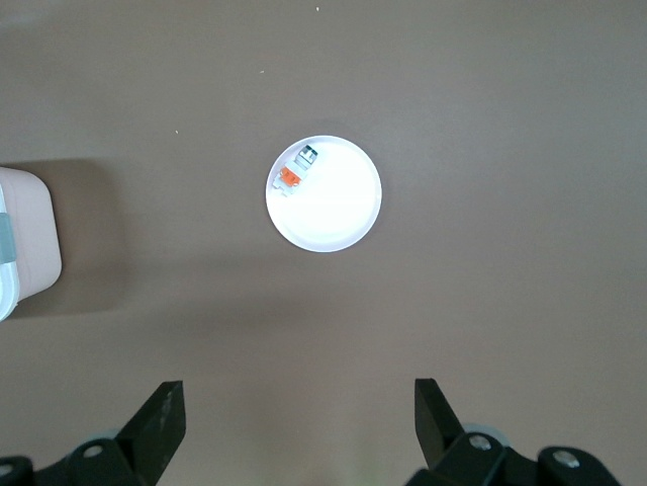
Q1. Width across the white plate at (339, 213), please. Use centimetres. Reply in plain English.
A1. Roughly 18.5 centimeters.

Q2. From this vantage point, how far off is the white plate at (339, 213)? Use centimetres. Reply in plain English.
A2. I'd say 64.0 centimeters.

